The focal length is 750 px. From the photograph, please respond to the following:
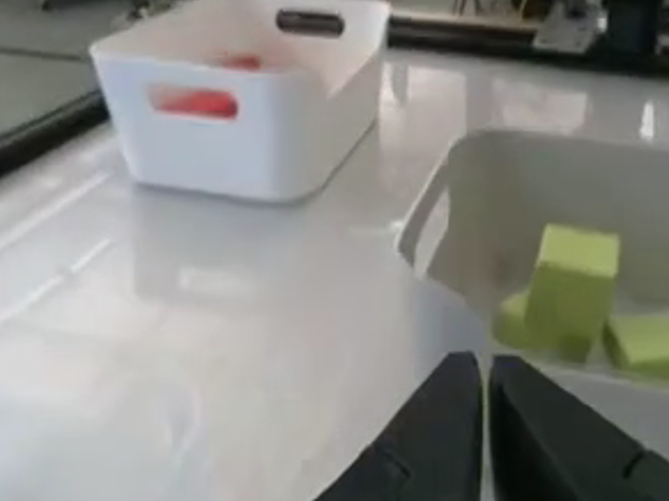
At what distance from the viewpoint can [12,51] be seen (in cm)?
357.9

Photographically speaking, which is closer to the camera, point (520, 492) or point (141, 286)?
point (520, 492)

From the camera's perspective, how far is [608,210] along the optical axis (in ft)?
1.094

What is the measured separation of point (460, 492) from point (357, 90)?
46.7 centimetres

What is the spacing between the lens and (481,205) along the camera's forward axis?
34.4 cm

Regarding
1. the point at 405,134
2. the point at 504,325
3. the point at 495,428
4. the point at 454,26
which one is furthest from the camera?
the point at 454,26

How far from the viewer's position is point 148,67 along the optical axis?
1.398 ft

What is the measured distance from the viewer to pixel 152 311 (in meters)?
0.372

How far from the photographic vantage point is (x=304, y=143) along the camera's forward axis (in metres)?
0.443

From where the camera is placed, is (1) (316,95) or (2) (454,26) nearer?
(1) (316,95)

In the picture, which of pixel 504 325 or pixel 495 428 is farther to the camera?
pixel 504 325

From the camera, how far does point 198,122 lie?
0.438 metres

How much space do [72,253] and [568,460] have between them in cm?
39.2

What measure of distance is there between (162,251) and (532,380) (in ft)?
1.152

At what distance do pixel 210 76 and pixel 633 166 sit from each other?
229 mm

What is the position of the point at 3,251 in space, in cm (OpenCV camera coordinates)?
(-18.0, 0.1, 43.0)

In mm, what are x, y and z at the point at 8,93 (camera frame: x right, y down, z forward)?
(-1282, -624, 3105)

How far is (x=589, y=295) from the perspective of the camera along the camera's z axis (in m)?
0.275

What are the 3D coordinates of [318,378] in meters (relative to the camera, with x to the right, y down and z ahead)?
(-0.006, 0.055, 0.323)

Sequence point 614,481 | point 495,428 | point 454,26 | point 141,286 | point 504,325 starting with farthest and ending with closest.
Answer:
point 454,26, point 141,286, point 504,325, point 495,428, point 614,481

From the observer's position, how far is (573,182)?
332 mm

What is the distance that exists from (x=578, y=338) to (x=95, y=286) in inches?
9.62

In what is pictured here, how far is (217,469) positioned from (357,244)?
0.170 m
